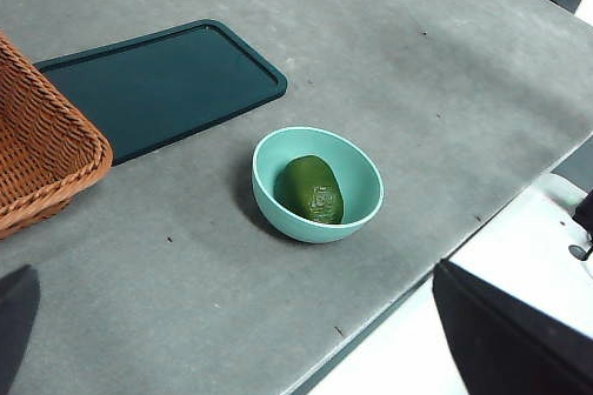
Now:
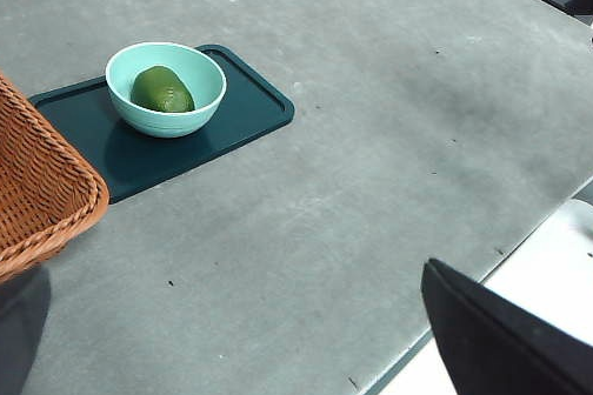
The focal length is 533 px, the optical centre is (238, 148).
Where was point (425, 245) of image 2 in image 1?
[408, 210]
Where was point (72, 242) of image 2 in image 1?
[76, 200]
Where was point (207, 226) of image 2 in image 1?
[204, 188]
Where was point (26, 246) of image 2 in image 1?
[36, 197]
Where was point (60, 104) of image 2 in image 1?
[62, 71]
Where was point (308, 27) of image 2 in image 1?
[301, 6]
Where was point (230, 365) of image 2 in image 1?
[225, 312]
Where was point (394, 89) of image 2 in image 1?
[383, 67]
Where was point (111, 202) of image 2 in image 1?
[113, 163]
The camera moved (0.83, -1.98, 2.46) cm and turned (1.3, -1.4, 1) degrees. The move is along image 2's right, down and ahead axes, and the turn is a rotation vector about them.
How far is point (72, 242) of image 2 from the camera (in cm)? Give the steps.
Match in image 1: (76, 200)
Lens distortion: small
With the camera's turn undone = (76, 200) rotated by (-1.3, 1.4, -1) degrees = (91, 215)
Shift in y = 215 - 242 = -27 px
Pixels from centre = 215 - 148 = 67 px
Depth = (focal length × move down - pixels from centre × move ahead) / shift = (533 × (-1.98) - 67 × 2.46) / (-27) = (-1055.34 - 164.82) / (-27) = -1220.16 / (-27) = 45.2 cm
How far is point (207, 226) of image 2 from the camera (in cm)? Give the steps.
Match in image 1: (204, 188)
Lens distortion: small
With the camera's turn undone = (204, 188) rotated by (-1.3, 1.4, -1) degrees = (218, 201)
Shift in y = 201 - 226 = -25 px
Pixels from centre = 201 - 148 = 53 px
Depth = (focal length × move down - pixels from centre × move ahead) / shift = (533 × (-1.98) - 53 × 2.46) / (-25) = (-1055.34 - 130.38) / (-25) = -1185.72 / (-25) = 47.4 cm
